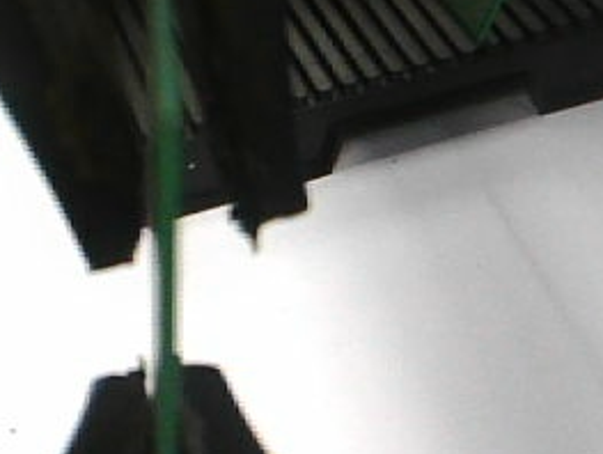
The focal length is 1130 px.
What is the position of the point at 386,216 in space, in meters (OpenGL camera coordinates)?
(0.030, 0.004, -0.421)

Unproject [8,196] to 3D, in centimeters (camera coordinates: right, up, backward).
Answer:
(-11.1, 1.1, -41.9)

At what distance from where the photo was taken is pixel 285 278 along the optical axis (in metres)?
0.404

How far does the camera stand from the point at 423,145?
441 mm

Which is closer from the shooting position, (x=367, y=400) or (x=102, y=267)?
(x=102, y=267)

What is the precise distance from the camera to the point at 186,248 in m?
0.408

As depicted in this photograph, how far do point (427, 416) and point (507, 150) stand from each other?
0.389ft

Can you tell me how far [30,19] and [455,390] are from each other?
0.304 meters

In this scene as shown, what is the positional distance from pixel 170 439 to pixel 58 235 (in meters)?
0.322

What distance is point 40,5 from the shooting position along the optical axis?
9.4 cm

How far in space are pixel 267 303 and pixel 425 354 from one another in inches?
2.16

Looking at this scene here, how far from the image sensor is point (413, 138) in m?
0.438

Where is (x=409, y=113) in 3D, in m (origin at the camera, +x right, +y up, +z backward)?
(0.040, 0.043, -0.430)

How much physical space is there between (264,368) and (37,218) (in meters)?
0.103

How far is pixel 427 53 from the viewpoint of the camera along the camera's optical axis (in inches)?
16.80

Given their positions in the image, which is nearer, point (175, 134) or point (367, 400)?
point (175, 134)

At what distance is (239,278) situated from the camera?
402 millimetres

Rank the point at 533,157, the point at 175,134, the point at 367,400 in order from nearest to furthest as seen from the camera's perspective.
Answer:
the point at 175,134 → the point at 367,400 → the point at 533,157

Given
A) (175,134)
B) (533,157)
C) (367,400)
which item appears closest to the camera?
(175,134)

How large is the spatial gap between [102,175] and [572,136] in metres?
0.366

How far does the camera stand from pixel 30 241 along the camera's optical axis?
1.336ft

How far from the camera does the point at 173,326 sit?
0.361 feet
